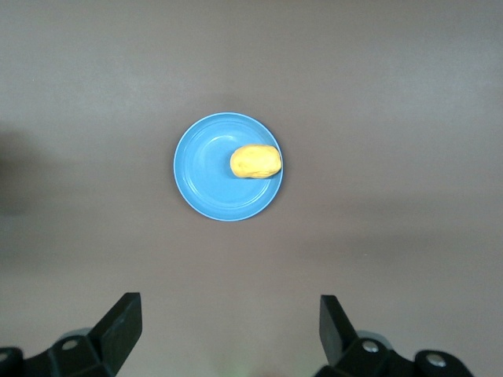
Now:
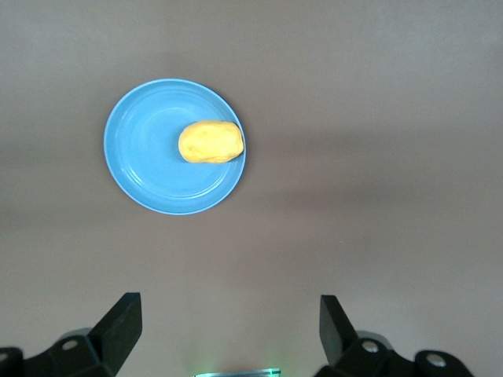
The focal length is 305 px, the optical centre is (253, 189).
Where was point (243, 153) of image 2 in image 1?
[280, 171]
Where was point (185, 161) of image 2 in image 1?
[234, 176]
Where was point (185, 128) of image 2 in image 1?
[236, 150]
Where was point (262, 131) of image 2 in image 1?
[296, 154]
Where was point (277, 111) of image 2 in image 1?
[308, 138]
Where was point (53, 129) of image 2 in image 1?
[136, 150]
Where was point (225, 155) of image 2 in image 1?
[267, 170]
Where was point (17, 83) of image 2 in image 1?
[117, 116]
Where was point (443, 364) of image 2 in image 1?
on the gripper
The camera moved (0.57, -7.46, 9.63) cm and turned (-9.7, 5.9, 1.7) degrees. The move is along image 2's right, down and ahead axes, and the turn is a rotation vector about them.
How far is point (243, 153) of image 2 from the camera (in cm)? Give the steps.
In image 1: (280, 171)
Lens distortion: small
With the camera's turn undone = (280, 171) rotated by (9.7, -5.9, -1.7) degrees = (247, 118)
Parallax in y = 118 - 153 = -35 px
Pixels from centre = 118 - 189 = -71 px
Depth = (focal length * move down - pixels from centre * move ahead) / parallax = (305 * (-7.46) - (-71) * 9.63) / (-35) = (-2275.3 - (-683.73)) / (-35) = -1591.57 / (-35) = 45.5 cm
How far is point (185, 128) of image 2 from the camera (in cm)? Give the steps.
In image 1: (236, 150)
Lens distortion: small
With the camera's turn undone = (236, 150) rotated by (9.7, -5.9, -1.7) degrees = (201, 96)
Parallax in y = 96 - 128 = -32 px
Pixels from centre = 96 - 189 = -93 px
Depth = (focal length * move down - pixels from centre * move ahead) / parallax = (305 * (-7.46) - (-93) * 9.63) / (-32) = (-2275.3 - (-895.59)) / (-32) = -1379.71 / (-32) = 43.1 cm
